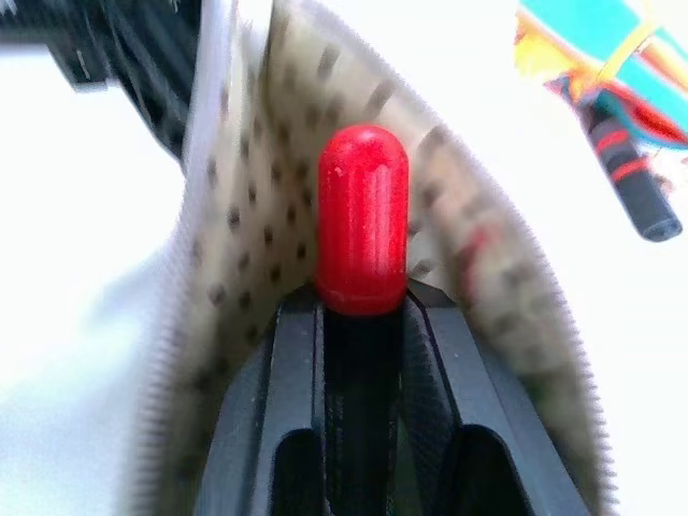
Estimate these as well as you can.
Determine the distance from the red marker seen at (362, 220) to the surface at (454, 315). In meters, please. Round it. 0.02 m.
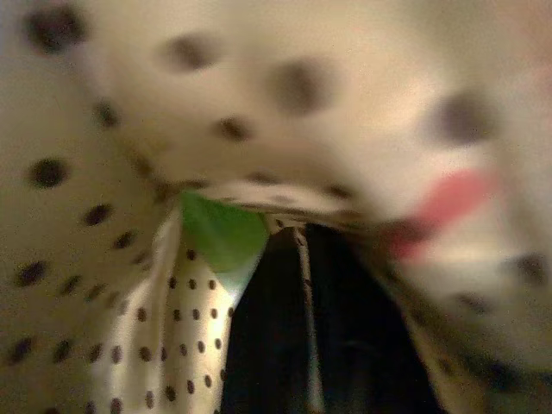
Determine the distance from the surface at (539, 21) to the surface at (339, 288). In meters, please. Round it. 0.05 m.
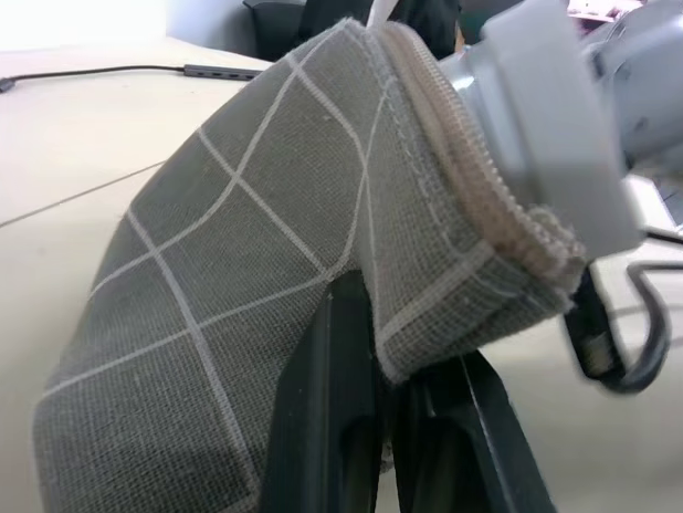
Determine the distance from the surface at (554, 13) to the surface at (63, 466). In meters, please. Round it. 0.13 m.
